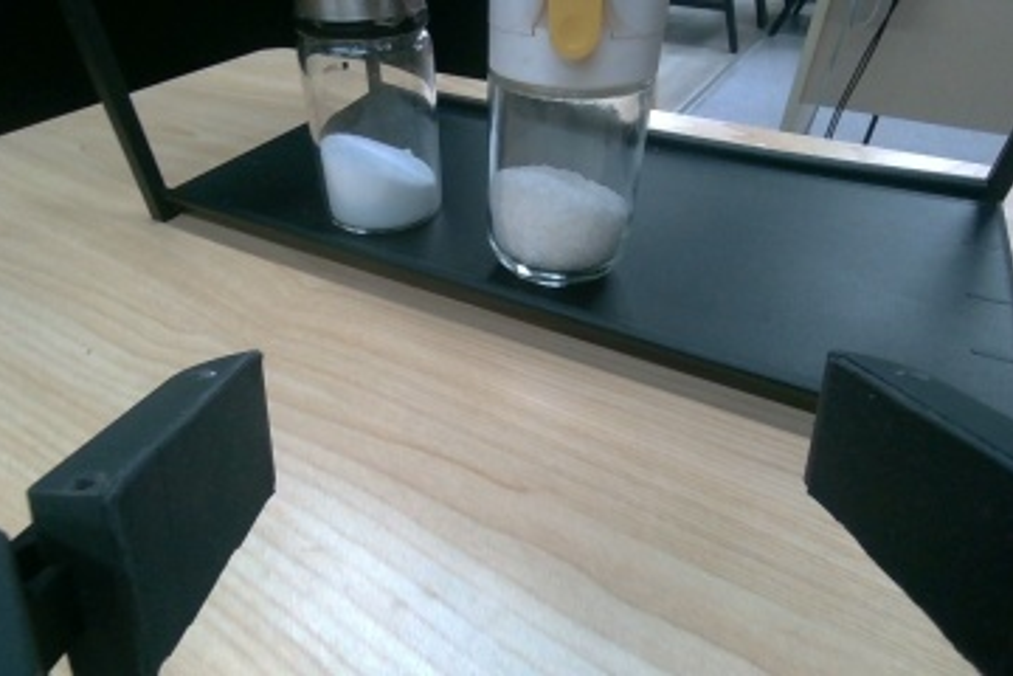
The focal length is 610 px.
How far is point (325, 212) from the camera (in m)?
0.307
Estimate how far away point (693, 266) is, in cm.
26.5
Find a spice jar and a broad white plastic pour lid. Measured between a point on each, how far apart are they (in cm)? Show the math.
Spice jar: at (367, 63), depth ≈ 24.4 cm
Broad white plastic pour lid: at (578, 46), depth ≈ 17.8 cm
Offset across the image ≈ 7.9 cm
Depth offset = 24.4 - 17.8 = 6.6 cm
Straight-line distance = sqrt(offset across the image^2 + depth offset^2) = sqrt(7.9^2 + 6.6^2) = 10.3 cm
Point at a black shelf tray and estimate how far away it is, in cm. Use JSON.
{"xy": [803, 257], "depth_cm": 26.8}
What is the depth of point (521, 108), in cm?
20.8
